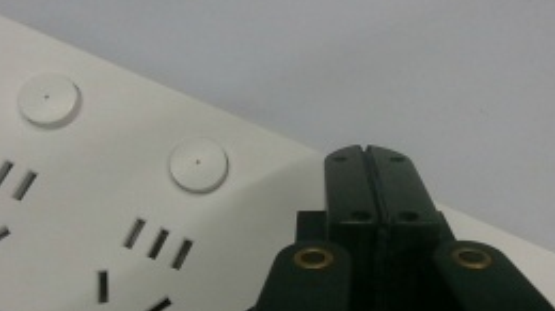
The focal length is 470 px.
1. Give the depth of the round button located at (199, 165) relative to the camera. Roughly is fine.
12 cm from the camera.
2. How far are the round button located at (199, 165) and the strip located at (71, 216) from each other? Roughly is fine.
I get 3 cm.
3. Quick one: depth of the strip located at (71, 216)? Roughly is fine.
Depth: 11 cm.
